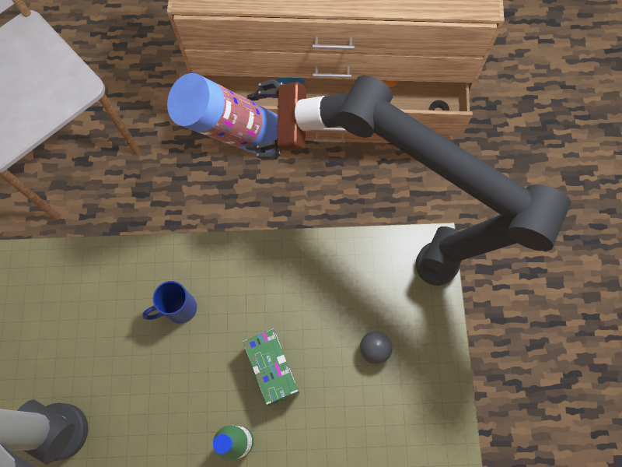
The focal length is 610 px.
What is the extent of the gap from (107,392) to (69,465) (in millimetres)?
152

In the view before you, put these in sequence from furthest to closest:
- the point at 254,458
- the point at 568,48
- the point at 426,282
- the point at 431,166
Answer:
1. the point at 568,48
2. the point at 426,282
3. the point at 254,458
4. the point at 431,166

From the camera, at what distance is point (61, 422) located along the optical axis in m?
1.128

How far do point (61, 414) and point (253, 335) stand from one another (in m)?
0.409

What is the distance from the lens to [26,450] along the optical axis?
1.109m

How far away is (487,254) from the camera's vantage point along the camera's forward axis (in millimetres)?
2212

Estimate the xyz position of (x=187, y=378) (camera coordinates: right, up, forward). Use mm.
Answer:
(-255, -300, 1269)

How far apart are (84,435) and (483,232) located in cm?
86.1

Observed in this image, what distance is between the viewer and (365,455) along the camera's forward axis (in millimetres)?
1220

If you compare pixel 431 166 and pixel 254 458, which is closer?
pixel 431 166

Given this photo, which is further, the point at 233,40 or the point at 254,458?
the point at 233,40

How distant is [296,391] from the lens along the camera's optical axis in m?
1.186

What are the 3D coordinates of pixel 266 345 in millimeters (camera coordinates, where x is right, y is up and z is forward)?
(-88, -222, 1213)

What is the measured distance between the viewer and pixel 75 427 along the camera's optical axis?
1.208 meters

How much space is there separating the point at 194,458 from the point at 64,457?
251 mm

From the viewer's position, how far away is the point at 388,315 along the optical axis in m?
1.305

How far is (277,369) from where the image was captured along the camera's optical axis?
119.9 cm

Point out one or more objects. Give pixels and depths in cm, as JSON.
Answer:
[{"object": "mug", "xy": [171, 302], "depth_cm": 131.4}, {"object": "box", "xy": [270, 367], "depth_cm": 120.0}]
